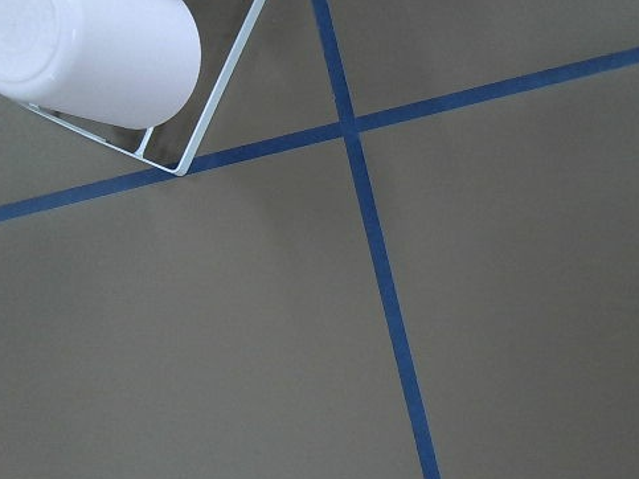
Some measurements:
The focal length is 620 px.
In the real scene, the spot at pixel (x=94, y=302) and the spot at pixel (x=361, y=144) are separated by 201 millimetres, point to point.
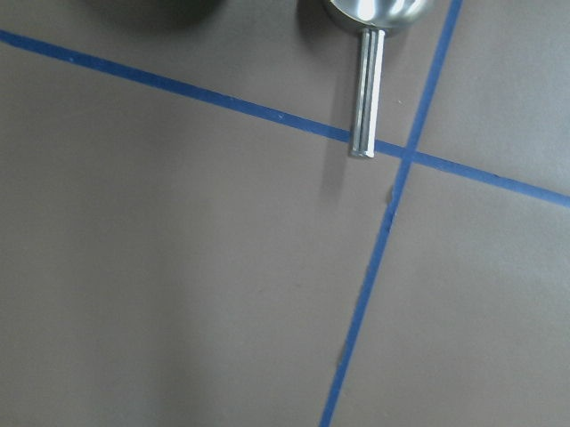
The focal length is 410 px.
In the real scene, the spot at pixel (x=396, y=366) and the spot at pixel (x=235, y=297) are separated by 167 millimetres, point to point.
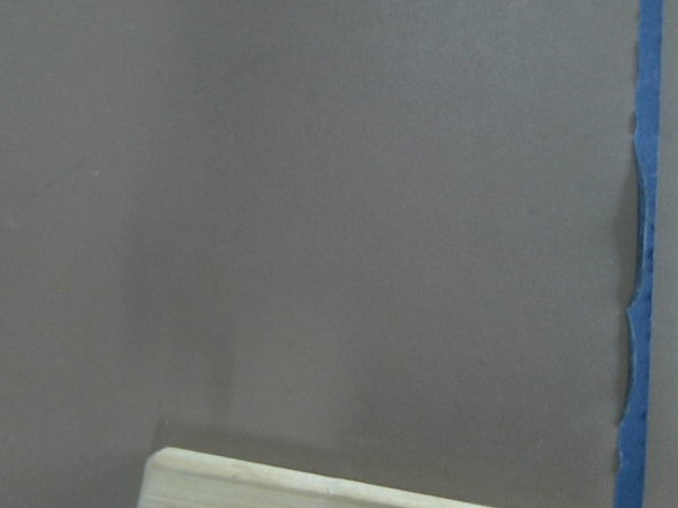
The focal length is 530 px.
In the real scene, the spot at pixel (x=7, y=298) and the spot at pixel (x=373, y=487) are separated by 161 millimetres, point to point.
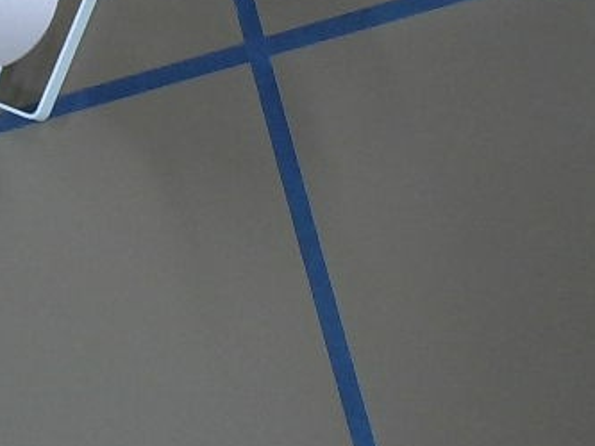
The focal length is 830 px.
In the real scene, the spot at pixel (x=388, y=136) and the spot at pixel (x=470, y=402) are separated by 129 millimetres, point to point.
